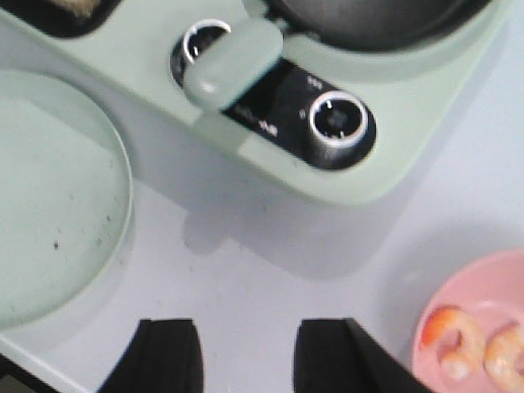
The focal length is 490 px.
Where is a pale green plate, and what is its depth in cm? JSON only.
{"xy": [23, 172], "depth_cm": 34.9}
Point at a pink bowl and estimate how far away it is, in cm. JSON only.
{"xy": [504, 289], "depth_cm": 31.1}
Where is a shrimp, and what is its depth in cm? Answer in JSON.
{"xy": [463, 360], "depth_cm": 30.6}
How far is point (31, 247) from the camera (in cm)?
33.7
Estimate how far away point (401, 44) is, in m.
0.30
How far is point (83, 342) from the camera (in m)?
0.33
